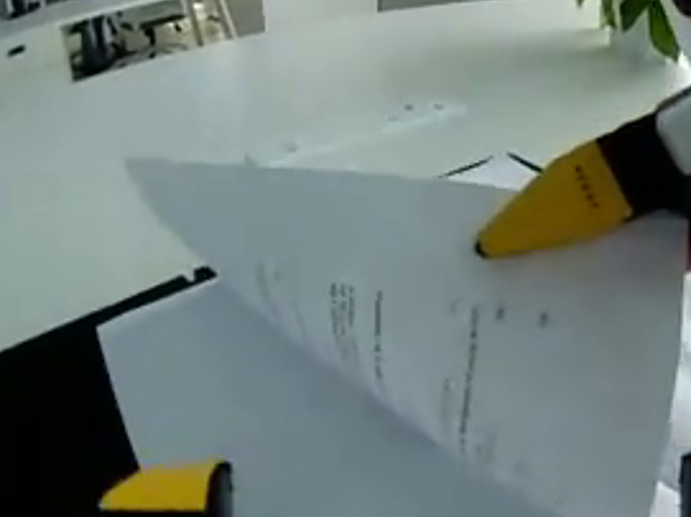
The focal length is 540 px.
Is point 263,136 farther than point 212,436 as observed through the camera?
Yes

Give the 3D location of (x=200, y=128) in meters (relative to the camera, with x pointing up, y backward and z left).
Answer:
(0.146, -0.596, 0.172)

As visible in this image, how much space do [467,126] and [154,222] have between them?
32.7 centimetres

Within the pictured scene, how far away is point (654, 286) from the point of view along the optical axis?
0.449 feet

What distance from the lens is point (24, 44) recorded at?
5.885 ft

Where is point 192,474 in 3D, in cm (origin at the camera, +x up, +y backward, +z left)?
(-4.4, -10.2, 3.3)

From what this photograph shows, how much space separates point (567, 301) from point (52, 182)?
0.549 meters

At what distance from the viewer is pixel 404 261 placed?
0.566 ft

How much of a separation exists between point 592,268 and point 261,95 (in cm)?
59.8

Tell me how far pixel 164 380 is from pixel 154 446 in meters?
0.045

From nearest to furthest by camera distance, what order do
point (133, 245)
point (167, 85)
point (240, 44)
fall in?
point (133, 245)
point (167, 85)
point (240, 44)

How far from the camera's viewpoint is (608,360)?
14.6cm

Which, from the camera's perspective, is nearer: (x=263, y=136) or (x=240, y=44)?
(x=263, y=136)

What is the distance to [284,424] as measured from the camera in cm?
25.5

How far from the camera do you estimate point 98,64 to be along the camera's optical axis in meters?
3.886

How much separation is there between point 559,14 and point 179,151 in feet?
3.164

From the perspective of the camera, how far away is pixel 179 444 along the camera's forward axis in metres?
0.250

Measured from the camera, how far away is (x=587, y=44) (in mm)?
838

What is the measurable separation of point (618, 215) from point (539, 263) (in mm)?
28

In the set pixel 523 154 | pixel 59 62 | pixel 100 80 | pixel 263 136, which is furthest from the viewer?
pixel 59 62

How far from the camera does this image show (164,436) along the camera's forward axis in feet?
0.836

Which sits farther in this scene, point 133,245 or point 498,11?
point 498,11

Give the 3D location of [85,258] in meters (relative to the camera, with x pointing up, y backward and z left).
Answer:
(-0.003, -0.397, 0.211)
